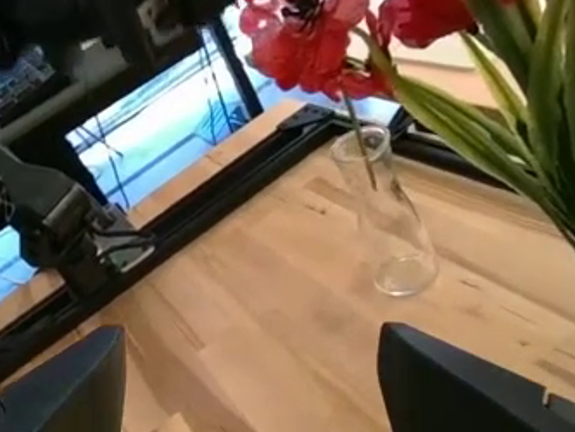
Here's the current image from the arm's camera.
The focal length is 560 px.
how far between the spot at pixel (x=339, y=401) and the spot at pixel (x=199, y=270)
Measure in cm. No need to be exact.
The distance of the spot at pixel (x=339, y=401) from the spot at pixel (x=199, y=270) is about 26 centimeters.
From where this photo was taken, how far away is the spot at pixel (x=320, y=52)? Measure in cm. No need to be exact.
In this image, the depth of the spot at pixel (x=320, y=52) is roughly 17 centimeters.
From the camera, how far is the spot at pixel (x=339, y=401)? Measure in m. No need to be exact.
The distance between the lens and the spot at pixel (x=339, y=401) is 0.44 meters.
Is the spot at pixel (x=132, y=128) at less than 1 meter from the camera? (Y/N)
N.
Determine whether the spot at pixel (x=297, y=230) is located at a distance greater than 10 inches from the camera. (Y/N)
Y.
